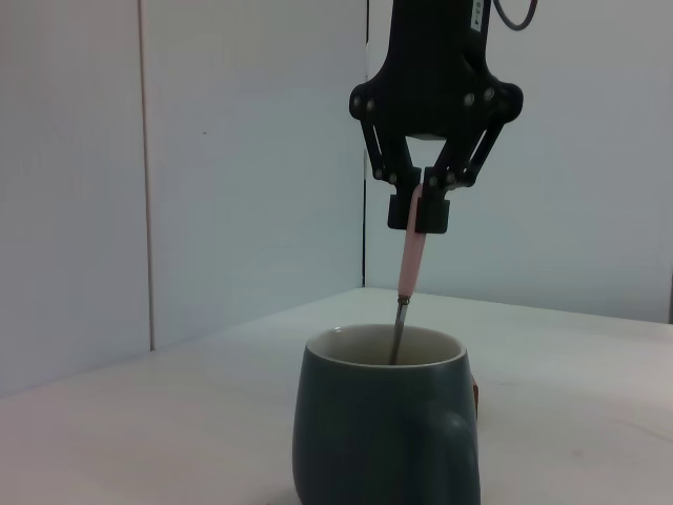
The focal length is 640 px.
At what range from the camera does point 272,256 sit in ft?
2.534

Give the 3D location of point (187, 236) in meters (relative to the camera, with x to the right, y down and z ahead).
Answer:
(-0.143, -0.019, 0.649)

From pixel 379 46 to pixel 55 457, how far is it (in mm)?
717

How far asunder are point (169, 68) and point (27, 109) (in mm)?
155

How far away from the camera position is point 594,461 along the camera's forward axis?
0.397m

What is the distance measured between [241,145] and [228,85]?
65mm

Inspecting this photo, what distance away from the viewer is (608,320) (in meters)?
0.766

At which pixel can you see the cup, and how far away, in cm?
(384, 422), 26.8 cm

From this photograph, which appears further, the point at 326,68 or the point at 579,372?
the point at 326,68

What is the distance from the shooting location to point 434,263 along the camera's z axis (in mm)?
918

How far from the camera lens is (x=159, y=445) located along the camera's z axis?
0.415 meters

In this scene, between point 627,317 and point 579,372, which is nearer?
point 579,372

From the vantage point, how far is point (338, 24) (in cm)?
85.7

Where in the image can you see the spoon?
[409,258]

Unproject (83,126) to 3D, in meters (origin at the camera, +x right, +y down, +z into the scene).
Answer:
(-0.204, -0.107, 0.537)

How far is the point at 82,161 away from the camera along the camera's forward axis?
0.539m

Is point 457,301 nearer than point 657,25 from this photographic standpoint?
No

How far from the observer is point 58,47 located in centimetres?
51.1

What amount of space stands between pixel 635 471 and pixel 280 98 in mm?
545
